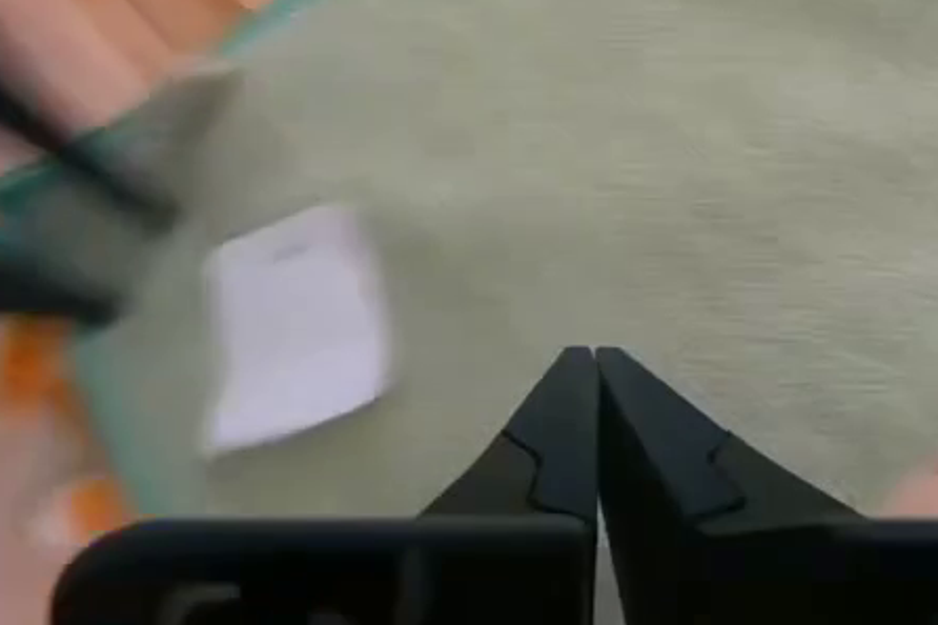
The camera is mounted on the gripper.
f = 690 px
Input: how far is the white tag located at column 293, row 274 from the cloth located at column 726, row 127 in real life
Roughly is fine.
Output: 12 centimetres
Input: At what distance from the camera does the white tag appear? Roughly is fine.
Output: 18 centimetres
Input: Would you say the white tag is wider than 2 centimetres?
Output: yes
